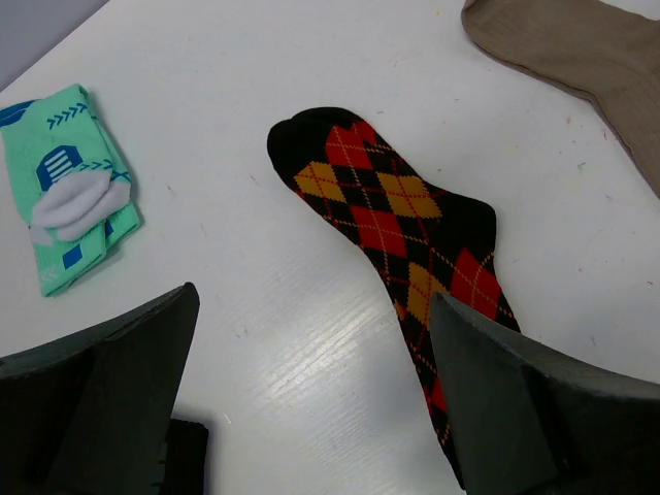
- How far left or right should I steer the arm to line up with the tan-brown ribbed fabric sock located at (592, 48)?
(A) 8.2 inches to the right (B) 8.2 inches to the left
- A
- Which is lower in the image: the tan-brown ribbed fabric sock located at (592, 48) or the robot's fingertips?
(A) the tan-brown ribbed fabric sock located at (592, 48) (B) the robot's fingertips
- B
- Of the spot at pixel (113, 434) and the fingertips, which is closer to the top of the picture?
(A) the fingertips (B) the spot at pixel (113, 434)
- A
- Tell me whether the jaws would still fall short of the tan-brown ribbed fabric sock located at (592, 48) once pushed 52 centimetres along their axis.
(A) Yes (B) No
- B
